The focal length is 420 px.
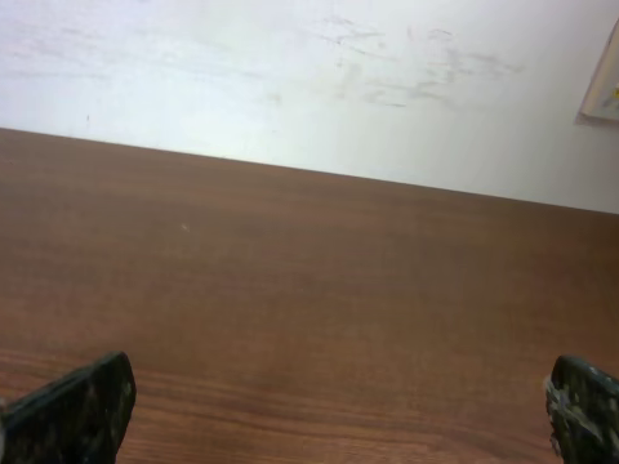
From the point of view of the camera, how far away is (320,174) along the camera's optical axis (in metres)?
0.615

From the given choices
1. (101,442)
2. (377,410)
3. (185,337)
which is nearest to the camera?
(101,442)

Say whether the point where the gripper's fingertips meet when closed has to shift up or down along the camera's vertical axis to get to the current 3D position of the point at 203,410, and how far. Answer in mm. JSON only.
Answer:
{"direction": "down", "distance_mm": 80}

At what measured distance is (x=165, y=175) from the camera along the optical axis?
56.0cm

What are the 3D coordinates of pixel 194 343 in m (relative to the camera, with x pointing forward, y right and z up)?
(0.320, -0.086, -0.083)

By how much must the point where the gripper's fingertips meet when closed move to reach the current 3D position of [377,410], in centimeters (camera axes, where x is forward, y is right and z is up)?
(18.9, 4.0, -8.8)

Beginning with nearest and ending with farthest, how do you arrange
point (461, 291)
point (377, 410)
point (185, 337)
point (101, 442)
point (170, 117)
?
1. point (101, 442)
2. point (377, 410)
3. point (185, 337)
4. point (461, 291)
5. point (170, 117)

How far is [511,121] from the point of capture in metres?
0.563

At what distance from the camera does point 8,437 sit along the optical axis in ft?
0.212

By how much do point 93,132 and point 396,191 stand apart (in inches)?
17.53

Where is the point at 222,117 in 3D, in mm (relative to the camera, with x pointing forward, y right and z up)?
(598, -121, 160)

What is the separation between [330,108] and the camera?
22.76 inches

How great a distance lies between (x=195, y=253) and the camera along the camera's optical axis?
0.420 meters

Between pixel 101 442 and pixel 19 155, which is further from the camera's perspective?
pixel 19 155

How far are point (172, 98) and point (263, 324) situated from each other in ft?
1.269

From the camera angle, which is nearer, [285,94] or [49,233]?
[49,233]

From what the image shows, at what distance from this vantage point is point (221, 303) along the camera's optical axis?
1.184 feet

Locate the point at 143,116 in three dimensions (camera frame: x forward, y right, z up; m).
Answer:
(0.606, -0.232, 0.163)

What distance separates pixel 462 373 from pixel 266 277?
7.50 inches

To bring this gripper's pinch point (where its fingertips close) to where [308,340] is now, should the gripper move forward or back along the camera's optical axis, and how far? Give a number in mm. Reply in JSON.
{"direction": "forward", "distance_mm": 238}

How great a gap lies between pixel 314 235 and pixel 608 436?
405 mm

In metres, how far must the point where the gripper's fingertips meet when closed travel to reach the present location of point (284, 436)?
0.193

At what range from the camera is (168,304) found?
1.161 feet

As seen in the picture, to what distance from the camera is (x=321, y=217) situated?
1.671ft

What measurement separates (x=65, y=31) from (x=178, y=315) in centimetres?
44.3

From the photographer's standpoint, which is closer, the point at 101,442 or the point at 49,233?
the point at 101,442

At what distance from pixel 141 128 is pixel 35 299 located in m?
0.338
